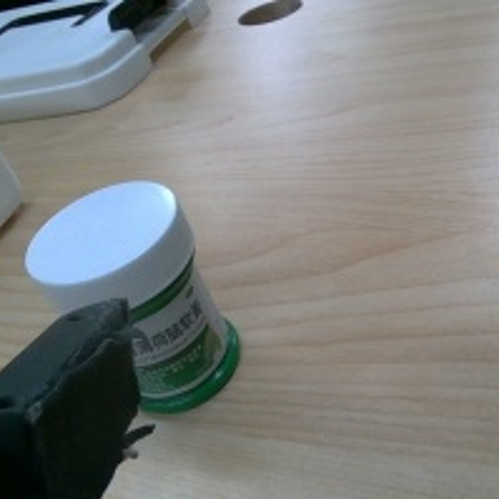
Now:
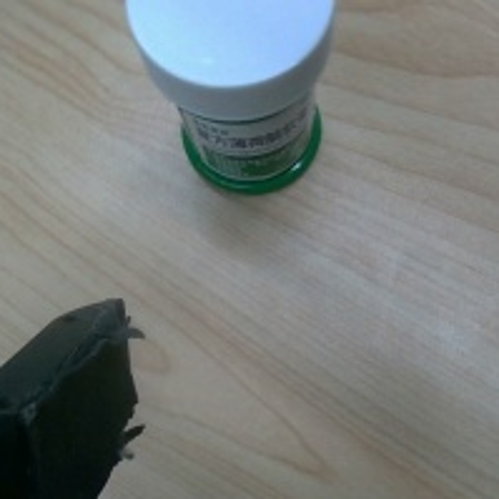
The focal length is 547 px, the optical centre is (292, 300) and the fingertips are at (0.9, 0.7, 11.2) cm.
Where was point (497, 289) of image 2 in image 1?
[445, 408]
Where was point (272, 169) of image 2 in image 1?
[193, 374]
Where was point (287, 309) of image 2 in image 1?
out of view
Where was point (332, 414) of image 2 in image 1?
out of view
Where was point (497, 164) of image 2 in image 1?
[401, 310]
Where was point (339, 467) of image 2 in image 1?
out of view
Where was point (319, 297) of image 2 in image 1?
[268, 477]
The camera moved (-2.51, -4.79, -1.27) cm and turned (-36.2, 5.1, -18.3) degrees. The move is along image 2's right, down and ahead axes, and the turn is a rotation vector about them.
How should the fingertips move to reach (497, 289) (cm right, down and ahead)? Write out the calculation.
In image 1: (445, 408)
Lens distortion: small
With the camera's turn undone = (445, 408) rotated by (36.2, -5.1, 18.3) degrees = (415, 91)
Disparity in y = 91 - 289 = -198 px
Pixels from centre = 91 - 300 = -209 px
Depth = (focal length · move down - pixels from centre · move ahead) / disparity = (547 · (-4.79) - (-209) · (-1.27)) / (-198) = (-2620.13 - 265.43) / (-198) = -2885.56 / (-198) = 14.6 cm
Right of the camera = (x - centre x) · depth / focal length = (497 - 292) · 14.6 / 547 = 5.5 cm
Down from the camera = (y - centre y) · depth / focal length = (289 - 300) · 14.6 / 547 = -0.3 cm
Offset = (right, down, depth) - fingertips = (5.5, -0.3, 14.6) - (0.9, 0.7, 11.2) = (4.6, -1.0, 3.4) cm
Between the fingers? no
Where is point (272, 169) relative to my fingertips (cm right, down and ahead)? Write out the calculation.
In image 1: (193, 374)
Lens distortion: small
With the camera's turn undone = (193, 374) rotated by (36.2, -5.1, 18.3) degrees = (163, -47)
Disparity in y = -47 - 169 = -216 px
Pixels from centre = -47 - 300 = -347 px
Depth = (focal length · move down - pixels from centre · move ahead) / disparity = (547 · (-4.79) - (-347) · (-1.27)) / (-216) = (-2620.13 - 440.69) / (-216) = -3060.82 / (-216) = 14.2 cm
Right of the camera = (x - centre x) · depth / focal length = (272 - 292) · 14.2 / 547 = -0.5 cm
Down from the camera = (y - centre y) · depth / focal length = (169 - 300) · 14.2 / 547 = -3.4 cm
Offset = (right, down, depth) - fingertips = (-0.5, -3.4, 14.2) - (0.9, 0.7, 11.2) = (-1.4, -4.1, 3.0) cm
Between the fingers? no
